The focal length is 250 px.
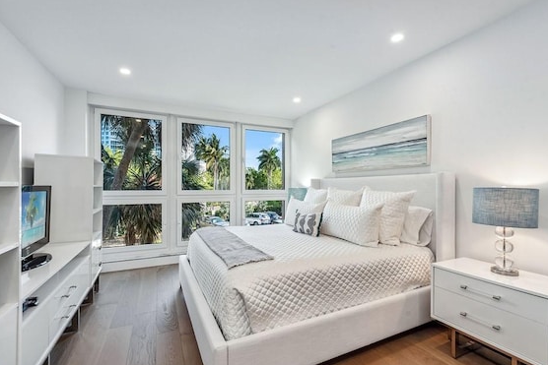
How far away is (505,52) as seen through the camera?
1.95 m

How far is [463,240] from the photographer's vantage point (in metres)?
2.18

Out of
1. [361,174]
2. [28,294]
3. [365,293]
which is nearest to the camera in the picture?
[28,294]

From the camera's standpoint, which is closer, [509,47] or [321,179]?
[509,47]

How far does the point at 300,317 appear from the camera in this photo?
5.10 feet

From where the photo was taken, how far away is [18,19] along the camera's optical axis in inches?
77.3

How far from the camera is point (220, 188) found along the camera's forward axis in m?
4.38

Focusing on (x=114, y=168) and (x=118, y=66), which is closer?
(x=118, y=66)

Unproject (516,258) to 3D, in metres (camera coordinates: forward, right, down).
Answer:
(1.83, 1.78, 0.56)

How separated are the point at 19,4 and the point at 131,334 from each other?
8.36 ft

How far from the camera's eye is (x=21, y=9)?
186 cm

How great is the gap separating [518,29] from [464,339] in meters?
2.37

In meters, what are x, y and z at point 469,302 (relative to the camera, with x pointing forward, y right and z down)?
(1.68, 1.32, 0.81)

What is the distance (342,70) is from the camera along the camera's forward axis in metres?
2.81

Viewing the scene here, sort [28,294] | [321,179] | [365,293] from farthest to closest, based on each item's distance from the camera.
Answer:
[321,179] → [365,293] → [28,294]

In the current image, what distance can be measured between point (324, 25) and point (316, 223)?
175cm

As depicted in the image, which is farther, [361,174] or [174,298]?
[361,174]

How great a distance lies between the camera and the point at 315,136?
4.18 m

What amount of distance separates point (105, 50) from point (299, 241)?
98.9 inches

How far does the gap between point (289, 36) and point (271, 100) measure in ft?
5.29

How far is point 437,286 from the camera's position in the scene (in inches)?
74.0

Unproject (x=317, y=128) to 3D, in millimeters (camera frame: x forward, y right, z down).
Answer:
(4125, 712, -868)

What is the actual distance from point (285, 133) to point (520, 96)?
136 inches
